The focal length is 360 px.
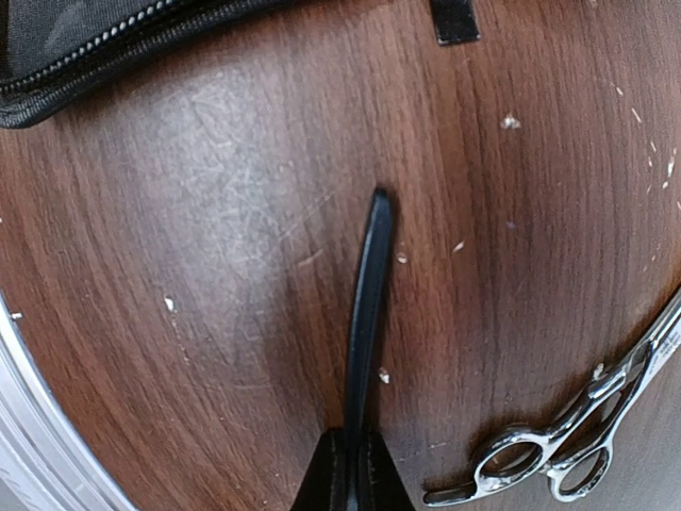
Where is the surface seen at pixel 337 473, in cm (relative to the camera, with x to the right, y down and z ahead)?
(-0.2, 5.2, 7.5)

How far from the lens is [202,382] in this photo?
8.7 cm

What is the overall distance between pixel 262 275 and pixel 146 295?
1.25 inches

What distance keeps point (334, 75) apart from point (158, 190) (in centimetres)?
4.5

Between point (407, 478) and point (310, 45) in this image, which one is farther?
point (407, 478)

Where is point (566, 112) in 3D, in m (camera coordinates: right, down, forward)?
(0.047, -0.030, 0.063)

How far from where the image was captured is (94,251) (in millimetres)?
76

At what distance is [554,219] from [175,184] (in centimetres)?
8.3

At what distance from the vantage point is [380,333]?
0.080m

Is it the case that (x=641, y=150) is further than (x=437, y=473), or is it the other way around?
(x=437, y=473)

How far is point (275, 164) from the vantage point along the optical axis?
69 millimetres

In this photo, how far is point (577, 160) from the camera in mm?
67

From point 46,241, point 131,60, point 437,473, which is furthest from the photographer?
point 437,473

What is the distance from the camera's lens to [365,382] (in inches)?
3.24

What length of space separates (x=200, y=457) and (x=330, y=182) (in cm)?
9.6

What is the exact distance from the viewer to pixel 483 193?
7.0 cm

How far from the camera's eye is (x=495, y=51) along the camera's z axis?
2.37 inches
